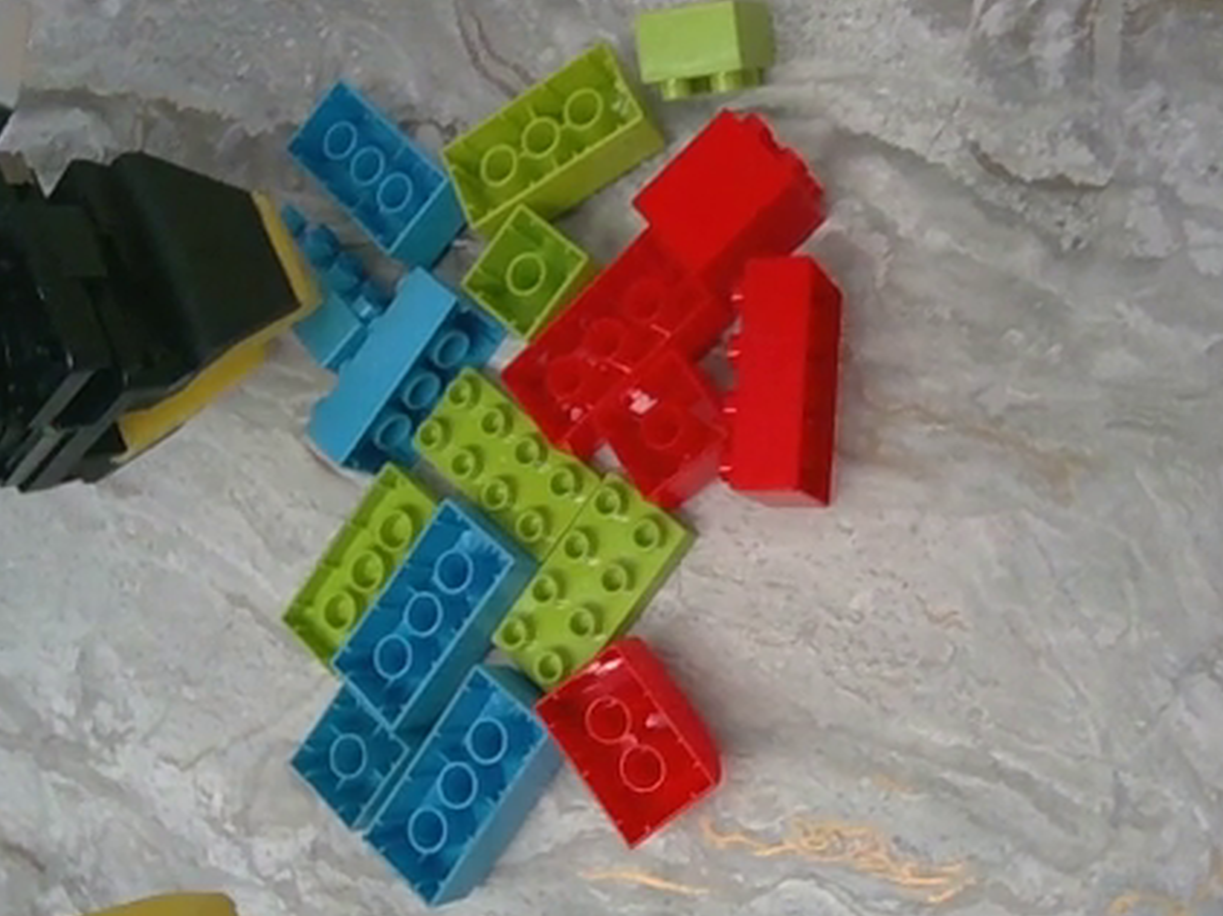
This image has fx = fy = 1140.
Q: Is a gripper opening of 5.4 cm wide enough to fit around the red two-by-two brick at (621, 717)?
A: Yes
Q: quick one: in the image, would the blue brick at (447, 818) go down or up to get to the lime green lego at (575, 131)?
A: Up
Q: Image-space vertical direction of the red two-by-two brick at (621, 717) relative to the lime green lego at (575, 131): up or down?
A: Down
